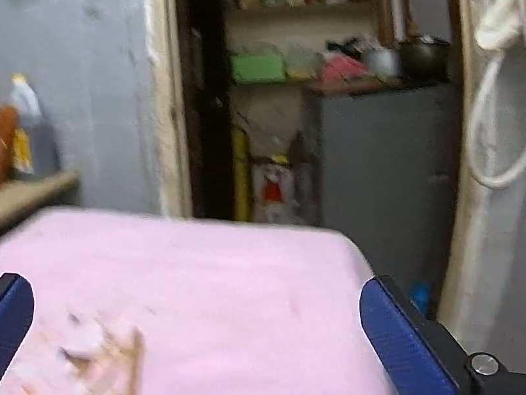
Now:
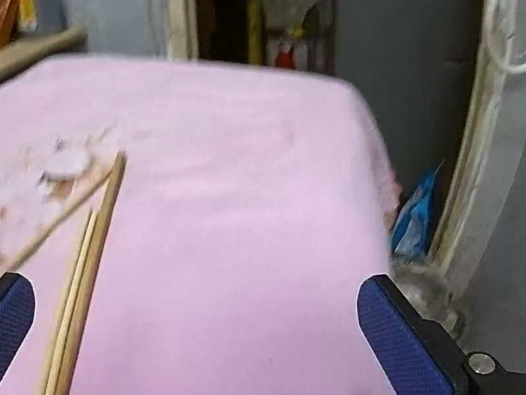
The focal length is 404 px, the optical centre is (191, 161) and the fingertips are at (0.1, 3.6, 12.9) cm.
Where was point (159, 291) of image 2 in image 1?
out of view
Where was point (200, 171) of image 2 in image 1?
[217, 349]
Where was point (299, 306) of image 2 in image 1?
out of view
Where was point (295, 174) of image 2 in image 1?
[304, 348]
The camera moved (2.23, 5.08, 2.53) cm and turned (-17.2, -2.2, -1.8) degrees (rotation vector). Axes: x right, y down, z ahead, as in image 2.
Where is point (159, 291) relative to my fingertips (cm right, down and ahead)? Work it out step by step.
Match in image 1: out of view, so can't triangulate
Depth by eye: about 20.6 cm
Right of the camera: about -1.7 cm
Down from the camera: about 6.9 cm
From the fingertips = (right, down, depth) - fingertips = (-1.7, 6.9, 20.6) - (0.1, 3.6, 12.9) = (-1.8, 3.3, 7.7) cm
Between the fingers? no
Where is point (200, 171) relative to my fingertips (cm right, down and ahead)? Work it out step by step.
Match in image 1: (217, 349)
Lens distortion: too large to triangulate
Depth by eye: about 30.9 cm
Right of the camera = (x - centre x) * depth / focal length = (200 - 191) * 30.9 / 404 = 0.7 cm
Down from the camera = (y - centre y) * depth / focal length = (171 - 161) * 30.9 / 404 = 0.8 cm
From the fingertips = (right, down, depth) - fingertips = (0.7, 0.8, 30.9) - (0.1, 3.6, 12.9) = (0.6, -2.8, 18.0) cm
Between the fingers? no
